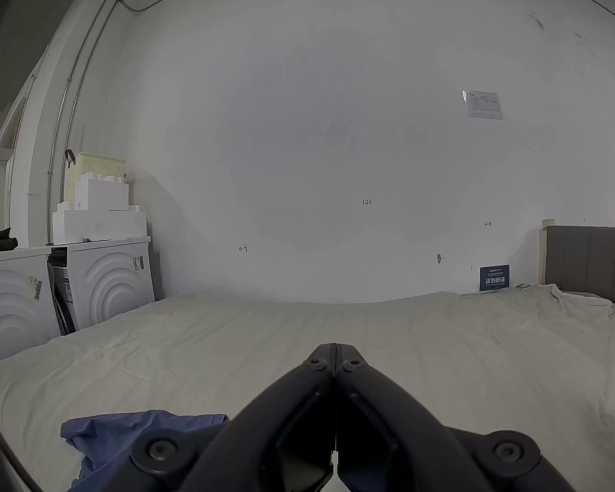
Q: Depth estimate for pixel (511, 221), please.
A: 983 mm.
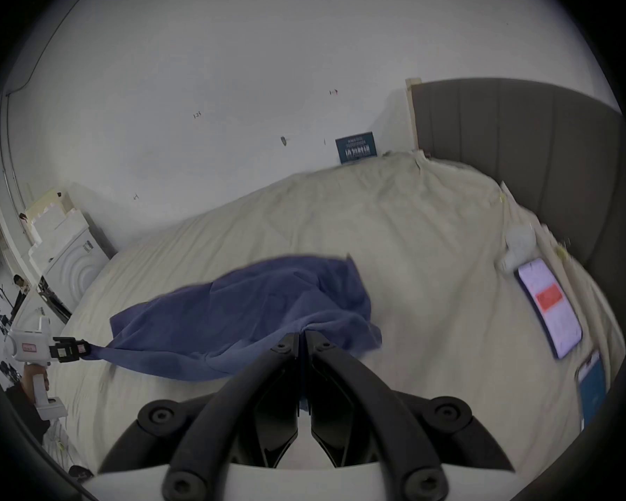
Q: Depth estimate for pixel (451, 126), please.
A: 432 mm.
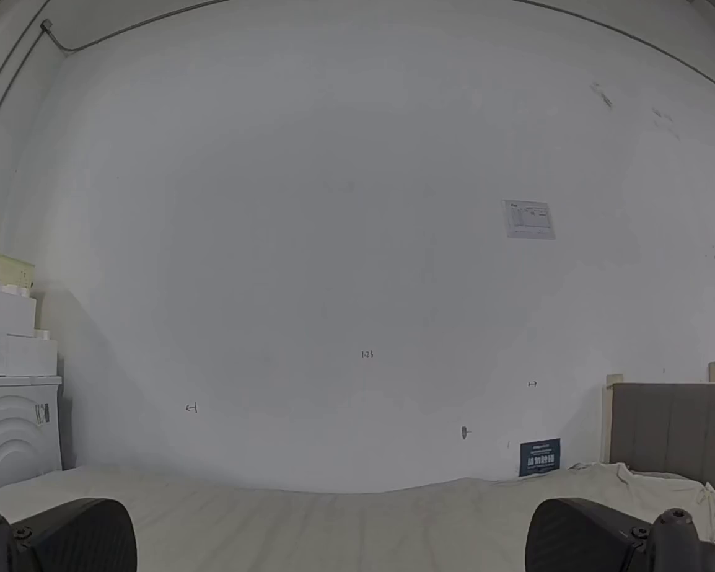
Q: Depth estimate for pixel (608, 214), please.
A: 1328 mm.
